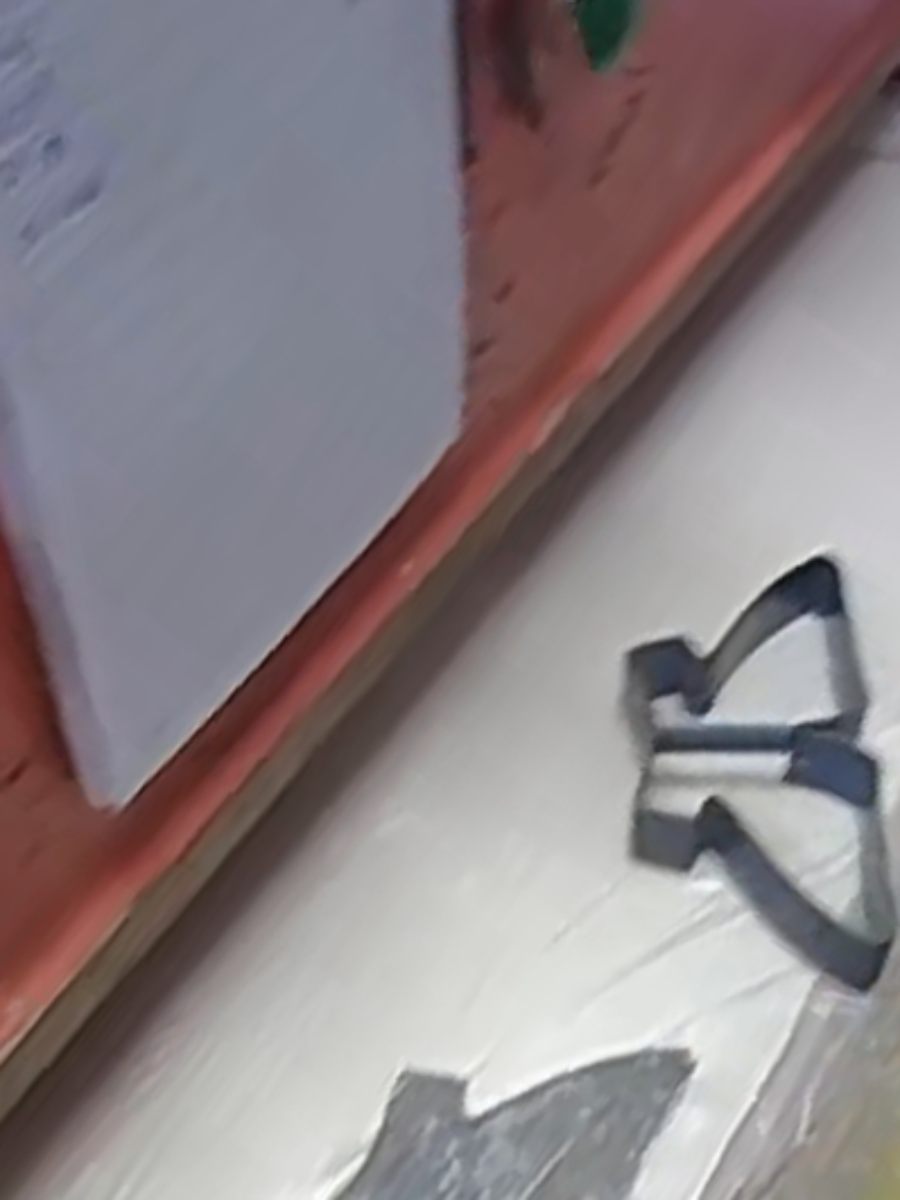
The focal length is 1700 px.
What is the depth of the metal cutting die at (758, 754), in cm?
67.1
